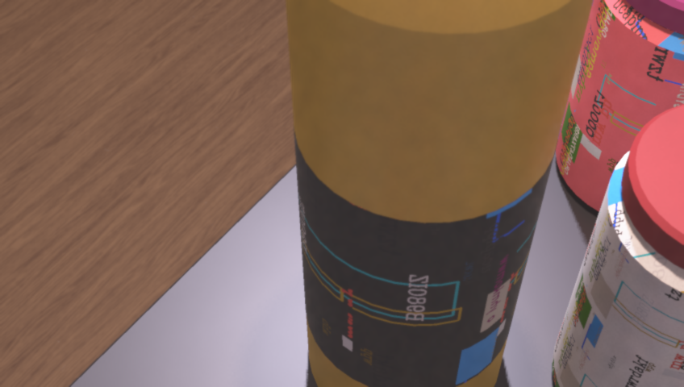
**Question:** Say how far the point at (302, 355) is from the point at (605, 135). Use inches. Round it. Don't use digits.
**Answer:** Seven inches.

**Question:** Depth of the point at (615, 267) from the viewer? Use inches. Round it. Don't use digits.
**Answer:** Thirteen inches.

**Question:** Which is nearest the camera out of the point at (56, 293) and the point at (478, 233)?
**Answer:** The point at (478, 233).

